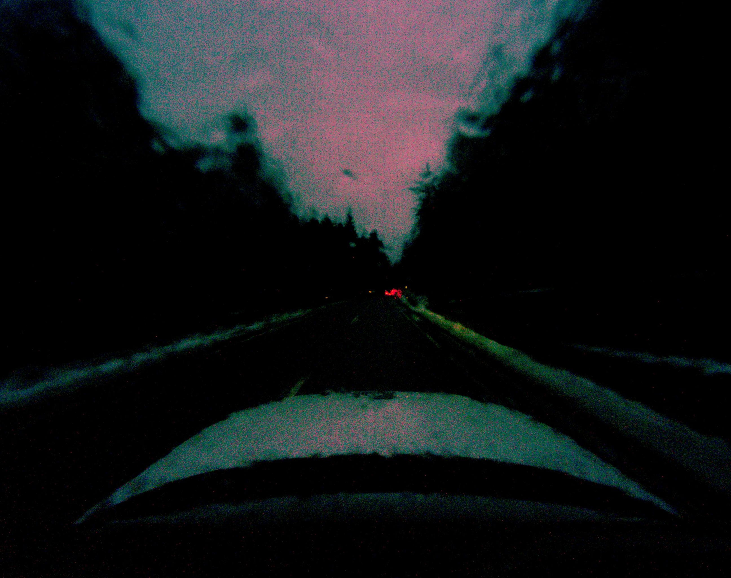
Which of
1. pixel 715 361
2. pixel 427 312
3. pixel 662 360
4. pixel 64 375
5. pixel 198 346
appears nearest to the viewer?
pixel 715 361

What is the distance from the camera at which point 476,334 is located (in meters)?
8.08

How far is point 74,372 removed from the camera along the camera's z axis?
617 cm

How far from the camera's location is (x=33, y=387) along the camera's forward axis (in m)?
5.19

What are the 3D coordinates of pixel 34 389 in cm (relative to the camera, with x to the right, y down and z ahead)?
(-620, 185, 504)

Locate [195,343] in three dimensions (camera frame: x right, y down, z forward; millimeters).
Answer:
(-5761, 1816, 8981)

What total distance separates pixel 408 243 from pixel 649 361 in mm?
63280

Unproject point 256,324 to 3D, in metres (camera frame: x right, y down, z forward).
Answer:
(-6.06, 1.96, 14.48)

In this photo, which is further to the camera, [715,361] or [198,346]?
[198,346]

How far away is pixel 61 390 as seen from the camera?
4.66 meters

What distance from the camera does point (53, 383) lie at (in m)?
5.39

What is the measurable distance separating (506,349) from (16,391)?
9491 millimetres

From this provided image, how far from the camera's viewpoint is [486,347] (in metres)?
6.44

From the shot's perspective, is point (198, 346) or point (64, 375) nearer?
point (64, 375)

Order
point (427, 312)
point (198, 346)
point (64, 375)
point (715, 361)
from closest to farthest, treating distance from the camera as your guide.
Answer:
point (715, 361)
point (64, 375)
point (198, 346)
point (427, 312)

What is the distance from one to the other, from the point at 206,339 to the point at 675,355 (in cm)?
1239

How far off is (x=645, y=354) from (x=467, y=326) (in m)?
6.09

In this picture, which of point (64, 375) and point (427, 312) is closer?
point (64, 375)

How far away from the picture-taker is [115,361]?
7.11m

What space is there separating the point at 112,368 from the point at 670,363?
963cm

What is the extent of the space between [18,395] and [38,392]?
0.22 m

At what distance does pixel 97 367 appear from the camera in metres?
6.64

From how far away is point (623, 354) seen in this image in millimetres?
3426
